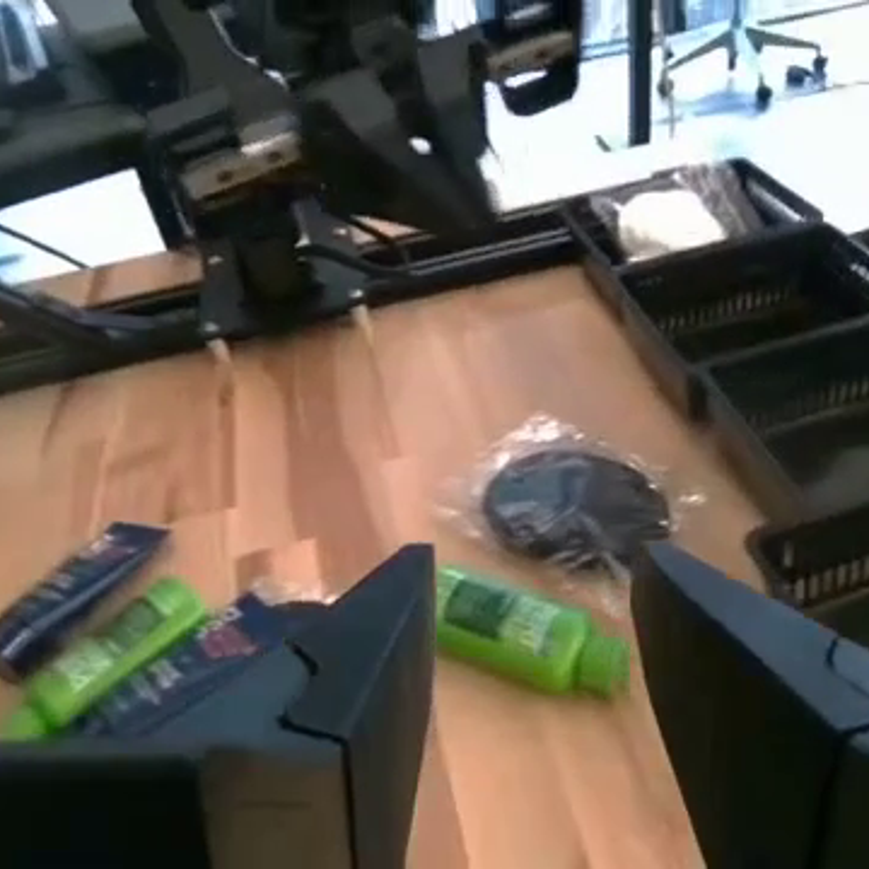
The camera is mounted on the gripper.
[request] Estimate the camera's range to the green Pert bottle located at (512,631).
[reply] 34.0 centimeters.
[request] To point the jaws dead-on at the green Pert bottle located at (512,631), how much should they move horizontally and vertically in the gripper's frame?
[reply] 0.6 centimeters right, 14.4 centimeters down.
